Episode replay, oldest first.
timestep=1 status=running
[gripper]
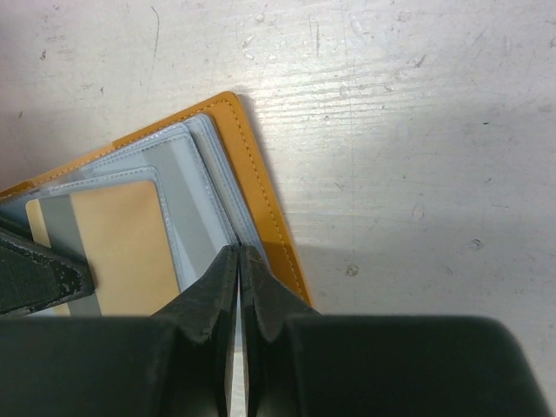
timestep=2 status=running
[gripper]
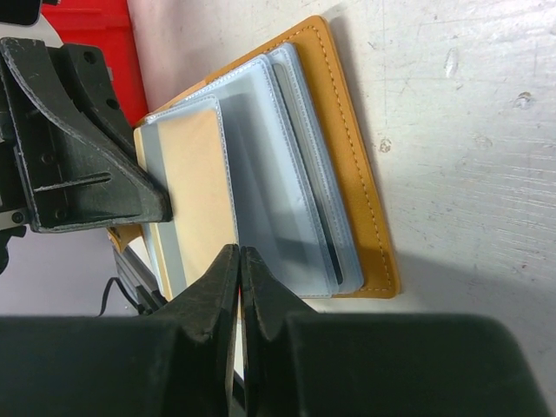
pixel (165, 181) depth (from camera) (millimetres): 164
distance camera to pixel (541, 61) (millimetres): 89
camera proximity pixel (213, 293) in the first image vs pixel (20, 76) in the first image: pixel (213, 293) in the first image
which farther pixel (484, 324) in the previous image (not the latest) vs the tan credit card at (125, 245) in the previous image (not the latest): tan credit card at (125, 245) in the previous image (not the latest)
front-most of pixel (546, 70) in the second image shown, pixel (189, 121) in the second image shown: pixel (546, 70) in the second image shown
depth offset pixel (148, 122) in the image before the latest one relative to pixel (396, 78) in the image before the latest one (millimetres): 29
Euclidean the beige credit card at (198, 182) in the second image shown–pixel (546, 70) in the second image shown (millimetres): 114
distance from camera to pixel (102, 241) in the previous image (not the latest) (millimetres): 153
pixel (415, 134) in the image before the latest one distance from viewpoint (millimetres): 134
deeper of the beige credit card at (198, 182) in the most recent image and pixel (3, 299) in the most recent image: pixel (3, 299) in the most recent image
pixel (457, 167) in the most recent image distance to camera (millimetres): 112
